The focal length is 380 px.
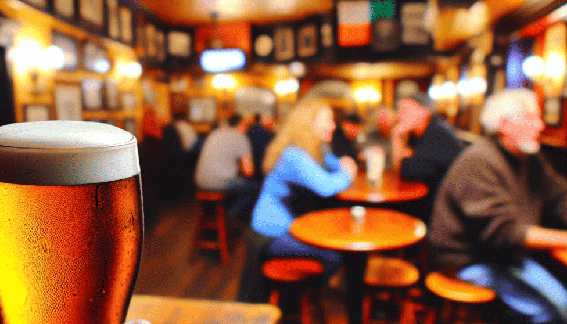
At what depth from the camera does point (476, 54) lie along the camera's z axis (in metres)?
6.30

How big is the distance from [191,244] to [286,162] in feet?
9.09

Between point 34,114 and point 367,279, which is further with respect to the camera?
point 34,114

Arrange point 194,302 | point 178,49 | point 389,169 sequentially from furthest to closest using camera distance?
point 178,49 > point 389,169 > point 194,302

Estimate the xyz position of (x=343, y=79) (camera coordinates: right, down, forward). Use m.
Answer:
(1.60, -2.33, 10.48)

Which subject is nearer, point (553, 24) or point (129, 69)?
point (553, 24)

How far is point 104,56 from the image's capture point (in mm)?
5728

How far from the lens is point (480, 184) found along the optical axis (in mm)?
2278

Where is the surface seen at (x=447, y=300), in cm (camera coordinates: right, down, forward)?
(93, 79, 232)

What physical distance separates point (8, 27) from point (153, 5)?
12.4 ft

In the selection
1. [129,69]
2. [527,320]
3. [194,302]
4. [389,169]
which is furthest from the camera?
[129,69]

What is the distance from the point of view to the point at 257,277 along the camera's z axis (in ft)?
9.30

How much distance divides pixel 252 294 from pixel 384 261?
979 mm

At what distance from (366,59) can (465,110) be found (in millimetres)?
2031

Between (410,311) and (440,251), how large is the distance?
48 centimetres

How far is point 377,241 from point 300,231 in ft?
1.49

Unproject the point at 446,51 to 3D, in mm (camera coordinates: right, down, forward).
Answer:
(3234, -2245, 7691)

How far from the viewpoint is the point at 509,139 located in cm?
244

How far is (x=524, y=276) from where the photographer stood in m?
2.31

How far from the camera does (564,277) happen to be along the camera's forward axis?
123 inches

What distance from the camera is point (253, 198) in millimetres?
4716

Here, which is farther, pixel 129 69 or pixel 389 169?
pixel 129 69

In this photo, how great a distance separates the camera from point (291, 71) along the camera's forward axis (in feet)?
28.9
